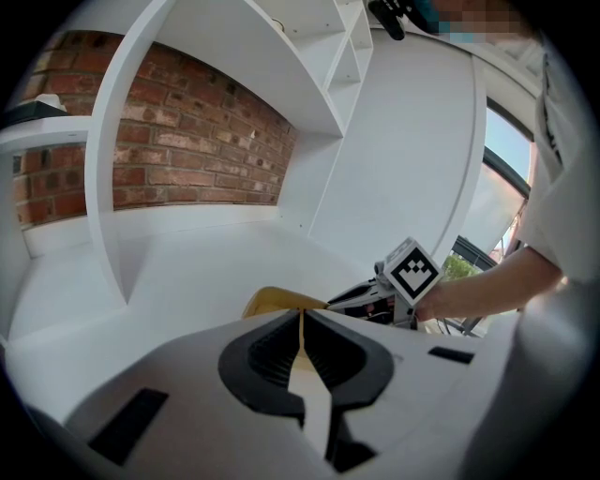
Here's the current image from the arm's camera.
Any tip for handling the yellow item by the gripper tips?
Grip it gently by the edge.
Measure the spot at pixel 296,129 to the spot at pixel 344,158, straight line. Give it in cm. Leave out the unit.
40.1
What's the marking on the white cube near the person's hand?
It has a black and white square fiducial-style pattern.
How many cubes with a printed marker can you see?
There is one.
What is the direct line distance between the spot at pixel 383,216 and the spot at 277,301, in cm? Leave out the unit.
56.4
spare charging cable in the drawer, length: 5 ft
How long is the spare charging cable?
5 ft
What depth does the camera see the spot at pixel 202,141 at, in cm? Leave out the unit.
36.9
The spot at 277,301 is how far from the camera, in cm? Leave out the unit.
25.1
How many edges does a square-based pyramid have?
Eight
